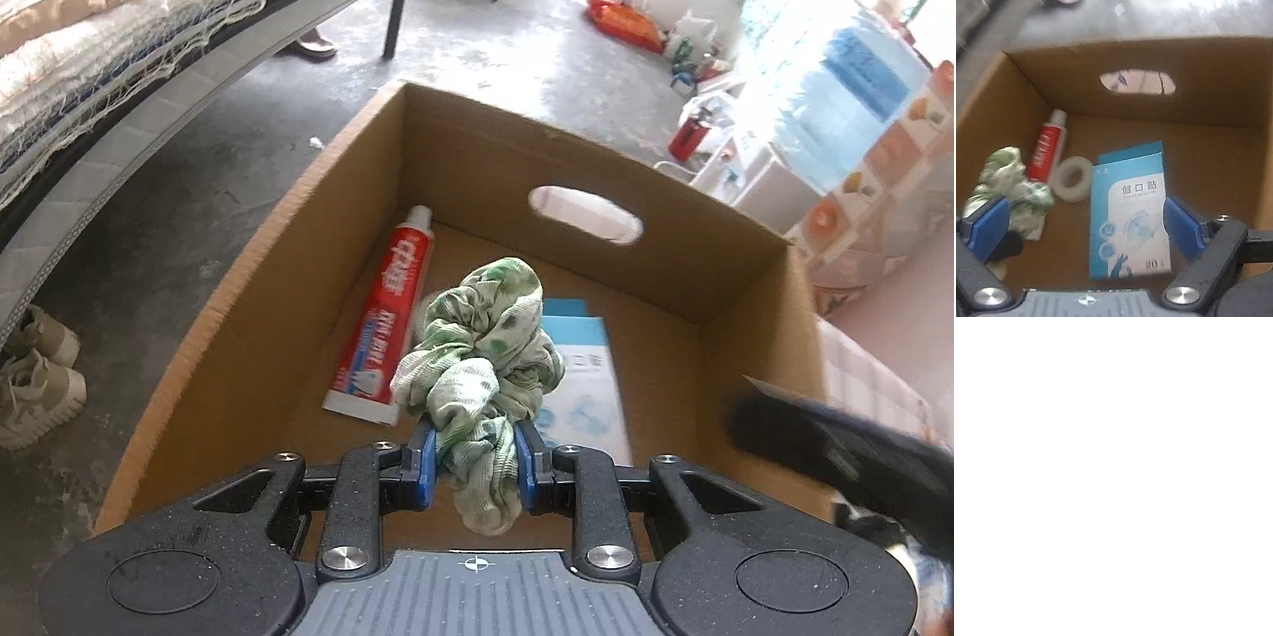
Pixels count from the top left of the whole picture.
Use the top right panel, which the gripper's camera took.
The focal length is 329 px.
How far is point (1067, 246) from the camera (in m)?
0.298
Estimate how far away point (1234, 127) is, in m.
0.292
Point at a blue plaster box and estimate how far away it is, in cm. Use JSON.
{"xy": [1129, 209], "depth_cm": 27.2}
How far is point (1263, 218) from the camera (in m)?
0.139
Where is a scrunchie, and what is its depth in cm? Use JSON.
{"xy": [1005, 180], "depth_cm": 21.4}
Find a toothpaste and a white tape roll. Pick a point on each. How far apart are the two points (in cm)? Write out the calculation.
Toothpaste: at (1044, 148), depth ≈ 35.4 cm
White tape roll: at (1073, 177), depth ≈ 34.0 cm
Gap across the image ≈ 4.4 cm
Depth gap = 35.4 - 34.0 = 1.4 cm
Straight-line distance = sqrt(gap across the image^2 + depth gap^2) = sqrt(4.4^2 + 1.4^2) = 4.6 cm
